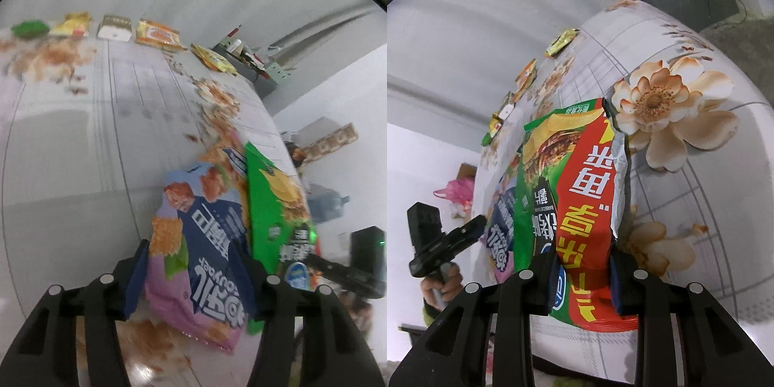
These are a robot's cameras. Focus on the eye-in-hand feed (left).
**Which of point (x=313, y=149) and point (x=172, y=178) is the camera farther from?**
point (x=313, y=149)

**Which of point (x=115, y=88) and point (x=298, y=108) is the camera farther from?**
point (x=298, y=108)

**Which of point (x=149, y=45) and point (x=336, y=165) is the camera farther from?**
point (x=336, y=165)

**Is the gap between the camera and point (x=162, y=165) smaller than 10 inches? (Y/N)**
Y

